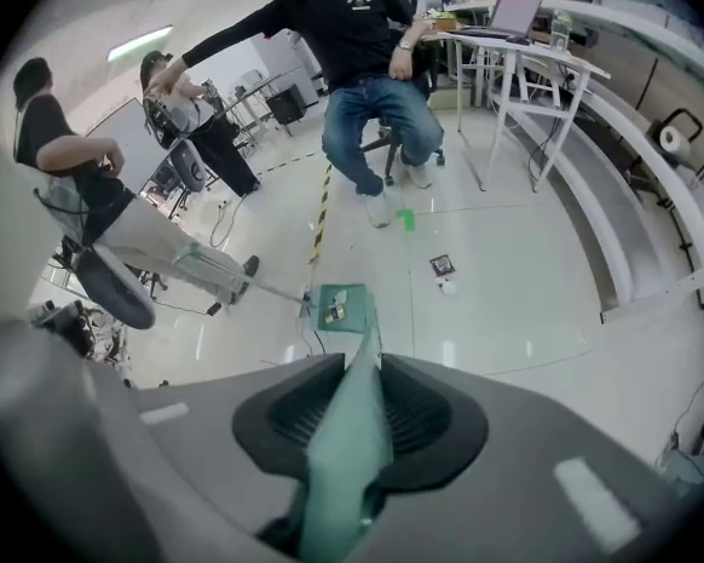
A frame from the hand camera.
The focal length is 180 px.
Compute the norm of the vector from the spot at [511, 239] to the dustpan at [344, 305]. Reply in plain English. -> Straight line: 35.0 inches.
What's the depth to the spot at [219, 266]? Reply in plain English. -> The depth is 16.6 inches.
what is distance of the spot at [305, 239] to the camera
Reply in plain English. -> The depth is 44.7 inches.
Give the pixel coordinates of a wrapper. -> [442, 266]
